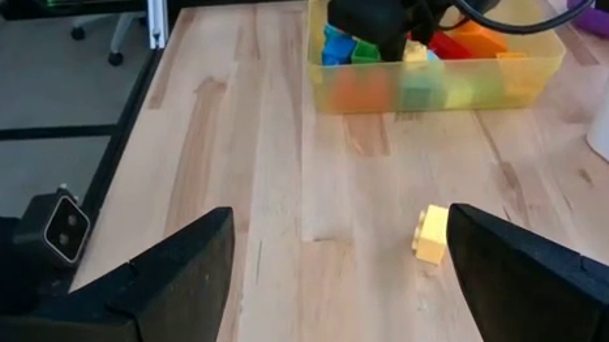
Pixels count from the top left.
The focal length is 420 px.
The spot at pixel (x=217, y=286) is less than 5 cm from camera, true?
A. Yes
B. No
B. No

